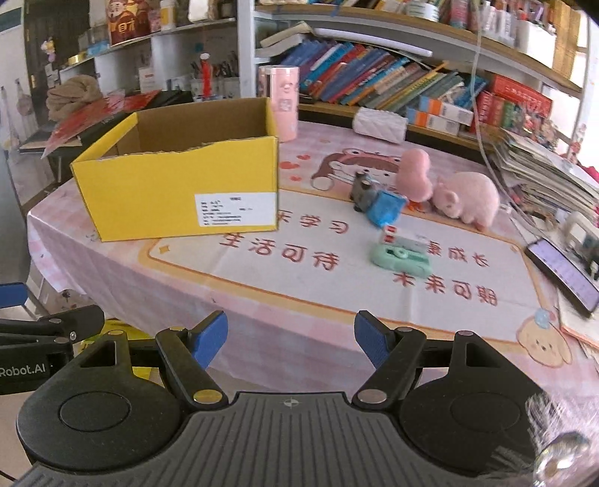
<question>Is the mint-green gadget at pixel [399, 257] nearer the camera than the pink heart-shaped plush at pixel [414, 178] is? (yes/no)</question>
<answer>Yes</answer>
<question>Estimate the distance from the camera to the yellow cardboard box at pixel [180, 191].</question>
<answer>From where the picture was taken, the yellow cardboard box at pixel [180, 191] is about 10.9 inches away.</answer>
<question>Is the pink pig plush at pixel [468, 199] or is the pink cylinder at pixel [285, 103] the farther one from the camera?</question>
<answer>From the camera's viewpoint, the farther of the pink pig plush at pixel [468, 199] and the pink cylinder at pixel [285, 103] is the pink cylinder.</answer>
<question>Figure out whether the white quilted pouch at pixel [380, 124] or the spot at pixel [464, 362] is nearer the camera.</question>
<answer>For the spot at pixel [464, 362] versus the white quilted pouch at pixel [380, 124], closer to the camera is the spot at pixel [464, 362].</answer>
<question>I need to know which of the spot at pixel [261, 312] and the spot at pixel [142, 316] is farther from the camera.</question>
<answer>Comparing how far the spot at pixel [261, 312] and the spot at pixel [142, 316] are from the camera, the farther is the spot at pixel [142, 316].</answer>
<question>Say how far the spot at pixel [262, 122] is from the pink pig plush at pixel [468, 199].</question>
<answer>Measured in 3D, the distance from the spot at pixel [262, 122] to the pink pig plush at pixel [468, 199] is 13.4 inches.</answer>
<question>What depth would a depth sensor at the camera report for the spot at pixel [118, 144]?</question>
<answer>The spot at pixel [118, 144] sits 13.2 inches from the camera.</answer>
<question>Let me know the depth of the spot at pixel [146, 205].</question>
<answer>From where the picture was taken, the spot at pixel [146, 205] is about 11.1 inches away.</answer>
